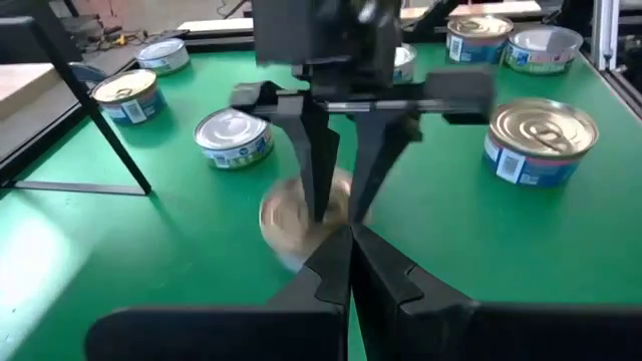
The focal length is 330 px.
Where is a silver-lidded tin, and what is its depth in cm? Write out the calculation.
Location: (164, 56)
Edges: (140, 65), (185, 50)
Size in the image = sqrt((185 - 140)**2 + (65 - 50)**2) = 47 px
Physical size ~ 8.3 cm
Depth = focal length * physical size / size in the image = 330 * 8.3 / 47 = 58.3 cm
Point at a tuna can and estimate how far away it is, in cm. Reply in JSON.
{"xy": [543, 135], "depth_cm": 28.3}
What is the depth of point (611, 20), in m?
0.43
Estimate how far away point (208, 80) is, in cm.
53.4
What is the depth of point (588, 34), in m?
0.47
